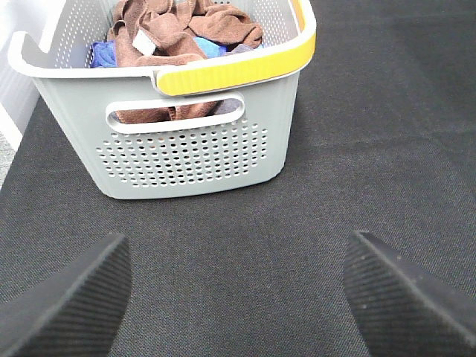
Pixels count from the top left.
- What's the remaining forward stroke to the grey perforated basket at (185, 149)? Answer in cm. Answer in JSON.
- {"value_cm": 24.7}
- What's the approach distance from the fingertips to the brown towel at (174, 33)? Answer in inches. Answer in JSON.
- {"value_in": 15.5}
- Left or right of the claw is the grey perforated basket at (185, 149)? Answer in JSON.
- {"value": "left"}
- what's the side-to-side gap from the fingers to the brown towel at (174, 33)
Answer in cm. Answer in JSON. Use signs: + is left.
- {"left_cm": 7.3}
